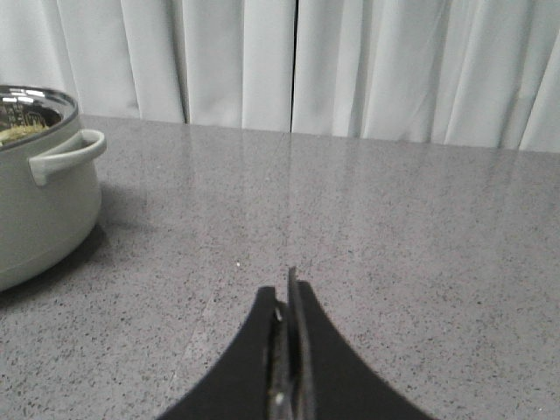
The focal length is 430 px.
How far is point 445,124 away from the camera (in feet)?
2.40

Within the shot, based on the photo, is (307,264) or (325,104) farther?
(325,104)

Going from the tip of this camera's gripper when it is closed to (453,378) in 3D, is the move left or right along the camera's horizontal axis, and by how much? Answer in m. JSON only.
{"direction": "right", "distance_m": 0.125}

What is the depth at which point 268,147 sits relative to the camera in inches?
27.91

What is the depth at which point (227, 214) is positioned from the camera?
1.685ft

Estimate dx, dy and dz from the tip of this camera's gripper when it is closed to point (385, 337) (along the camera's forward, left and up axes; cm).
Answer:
(23.2, -8.4, -7.8)

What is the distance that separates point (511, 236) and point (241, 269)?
0.31m

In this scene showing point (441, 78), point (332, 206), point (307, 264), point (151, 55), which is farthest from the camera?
point (151, 55)

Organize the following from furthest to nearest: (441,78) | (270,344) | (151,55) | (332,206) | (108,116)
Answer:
1. (108,116)
2. (151,55)
3. (441,78)
4. (332,206)
5. (270,344)

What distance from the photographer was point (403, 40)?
2.204 ft

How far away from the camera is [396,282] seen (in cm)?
41.0

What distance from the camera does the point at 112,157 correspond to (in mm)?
650

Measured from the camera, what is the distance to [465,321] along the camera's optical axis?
36.7 cm

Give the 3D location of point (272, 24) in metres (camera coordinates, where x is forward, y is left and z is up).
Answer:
(0.696, 0.007, 0.283)

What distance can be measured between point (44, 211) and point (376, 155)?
0.49 metres

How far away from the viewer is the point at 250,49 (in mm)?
722

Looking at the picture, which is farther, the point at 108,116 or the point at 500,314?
the point at 108,116

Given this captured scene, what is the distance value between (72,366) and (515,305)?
0.37 metres

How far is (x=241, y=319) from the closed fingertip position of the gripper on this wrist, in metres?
0.26

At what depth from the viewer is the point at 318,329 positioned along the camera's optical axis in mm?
88

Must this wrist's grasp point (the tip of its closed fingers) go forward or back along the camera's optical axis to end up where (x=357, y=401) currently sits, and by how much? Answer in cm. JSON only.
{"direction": "back", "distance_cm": 5.2}

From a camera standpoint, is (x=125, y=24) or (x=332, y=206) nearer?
(x=332, y=206)

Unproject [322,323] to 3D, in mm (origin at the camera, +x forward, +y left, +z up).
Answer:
(91, -10, -26)

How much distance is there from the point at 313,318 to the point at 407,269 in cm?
35.9

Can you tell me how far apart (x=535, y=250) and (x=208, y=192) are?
38.3 cm

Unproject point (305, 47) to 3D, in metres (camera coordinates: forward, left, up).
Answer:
(0.703, -0.047, 0.247)

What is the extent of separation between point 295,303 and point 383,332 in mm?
278
